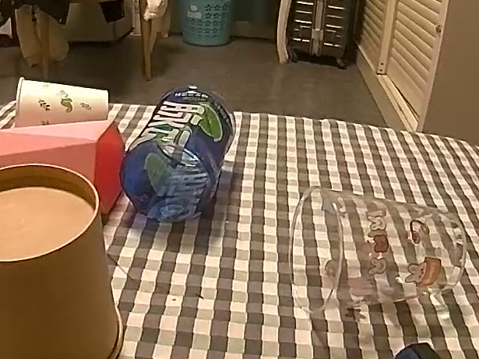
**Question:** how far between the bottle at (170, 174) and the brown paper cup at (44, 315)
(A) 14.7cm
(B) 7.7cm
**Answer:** (A)

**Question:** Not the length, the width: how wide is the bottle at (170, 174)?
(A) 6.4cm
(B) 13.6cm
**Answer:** (A)

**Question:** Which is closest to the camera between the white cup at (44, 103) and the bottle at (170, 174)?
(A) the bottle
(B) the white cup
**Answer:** (A)

